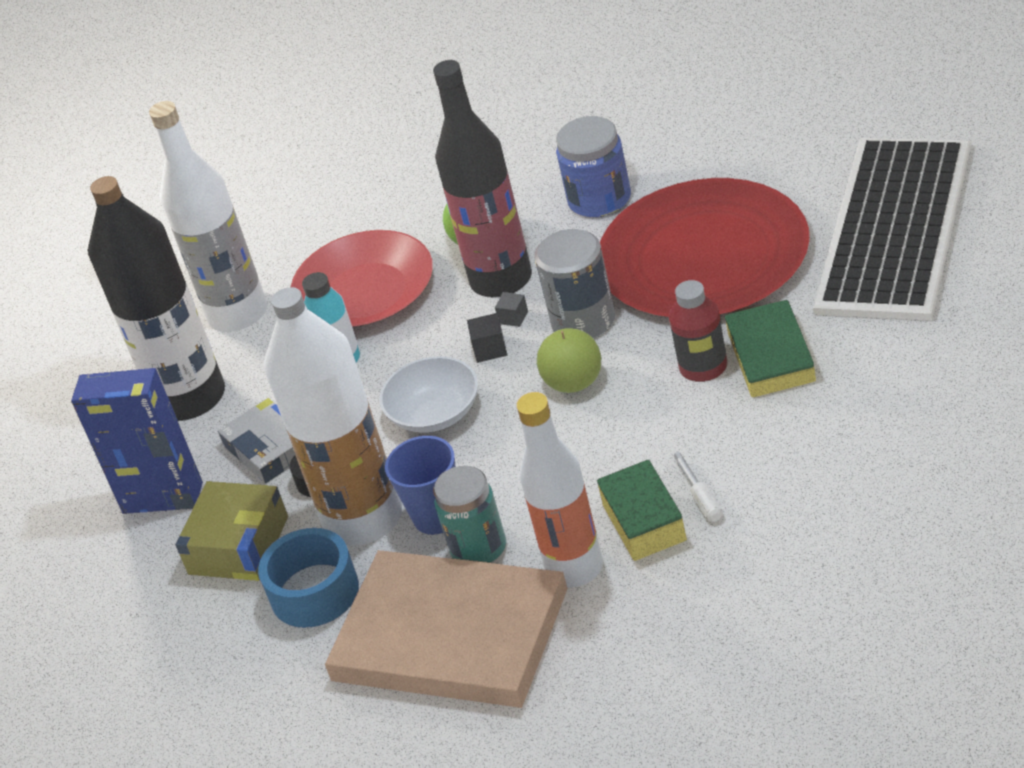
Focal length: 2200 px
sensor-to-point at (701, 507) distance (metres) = 2.24
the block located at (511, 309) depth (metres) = 2.50
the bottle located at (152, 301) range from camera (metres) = 2.39
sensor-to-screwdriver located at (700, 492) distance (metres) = 2.25
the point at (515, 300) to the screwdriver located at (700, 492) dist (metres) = 0.38
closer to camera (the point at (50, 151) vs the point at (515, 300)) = point at (515, 300)
